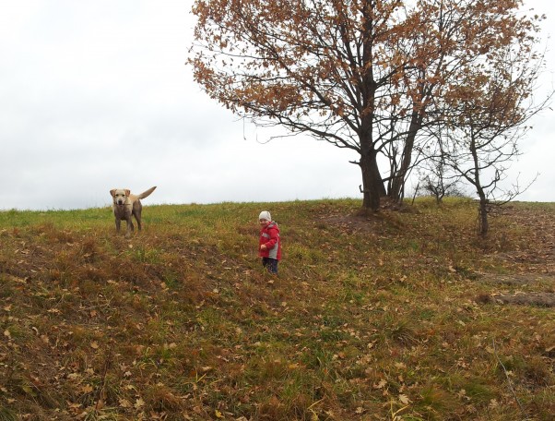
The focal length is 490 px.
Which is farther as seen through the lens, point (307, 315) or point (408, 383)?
point (307, 315)

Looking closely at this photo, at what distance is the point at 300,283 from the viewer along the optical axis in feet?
35.3

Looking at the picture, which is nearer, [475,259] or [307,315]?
[307,315]

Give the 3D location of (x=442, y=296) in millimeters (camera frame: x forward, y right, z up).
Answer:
(10820, 3637, -1894)

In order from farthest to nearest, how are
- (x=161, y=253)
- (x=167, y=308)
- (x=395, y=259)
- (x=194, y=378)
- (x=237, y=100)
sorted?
1. (x=237, y=100)
2. (x=395, y=259)
3. (x=161, y=253)
4. (x=167, y=308)
5. (x=194, y=378)

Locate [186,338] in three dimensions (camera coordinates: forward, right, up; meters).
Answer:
(7.64, -1.41, -1.98)

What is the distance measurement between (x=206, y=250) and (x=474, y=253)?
8635 mm

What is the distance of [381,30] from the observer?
14922 mm

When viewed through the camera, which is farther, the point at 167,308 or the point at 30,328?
the point at 167,308

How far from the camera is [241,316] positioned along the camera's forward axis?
8773mm

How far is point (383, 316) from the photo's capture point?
30.6 ft

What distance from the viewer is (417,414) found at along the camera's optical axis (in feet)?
21.1

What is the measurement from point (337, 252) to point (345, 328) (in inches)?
190

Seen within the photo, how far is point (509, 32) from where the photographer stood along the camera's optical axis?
16.0m

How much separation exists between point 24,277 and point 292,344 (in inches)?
181

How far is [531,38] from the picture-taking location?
17.8m

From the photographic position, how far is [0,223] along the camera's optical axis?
43.8 feet

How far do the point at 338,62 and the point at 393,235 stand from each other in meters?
5.69

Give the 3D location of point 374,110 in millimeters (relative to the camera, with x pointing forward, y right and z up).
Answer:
(15492, 3061, 3148)

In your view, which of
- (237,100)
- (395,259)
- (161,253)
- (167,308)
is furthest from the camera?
(237,100)

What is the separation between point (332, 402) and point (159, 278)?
14.1ft

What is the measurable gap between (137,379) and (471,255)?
11.5 meters

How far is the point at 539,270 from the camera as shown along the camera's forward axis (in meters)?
13.5
